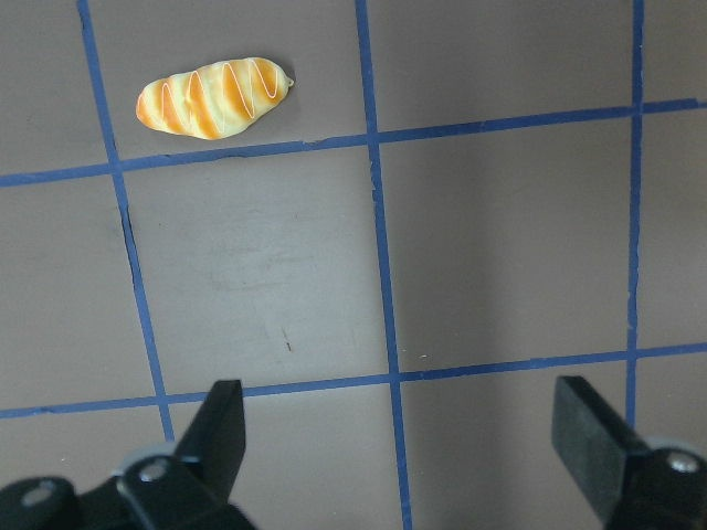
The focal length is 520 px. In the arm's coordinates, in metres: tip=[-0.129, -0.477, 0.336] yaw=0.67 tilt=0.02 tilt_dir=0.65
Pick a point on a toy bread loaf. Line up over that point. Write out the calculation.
Toy bread loaf: at (212, 102)
Going straight down, the gripper lands at: (376, 230)
Offset right in the picture ~ -0.136 m
Offset up in the picture ~ 0.115 m
Picture right, in the arm's axes = (cos(yaw), sin(yaw)) = (cos(0.67), sin(0.67)) = (0.784, 0.621)
Picture up, in the arm's axes = (-sin(yaw), cos(yaw)) = (-0.621, 0.784)
Move = offset right * picture right + offset up * picture up = -0.136 * (0.784, 0.621) + 0.115 * (-0.621, 0.784) = (-0.178, 0.006) m
Target = tip + move = (-0.129, -0.477) + (-0.178, 0.006) = (-0.307, -0.471) m
Distance to move = sqrt((-0.178)**2 + 0.006**2) = 0.178 m
Lined up already (within 0.02 m)? 0.178 >= 0.02, so no
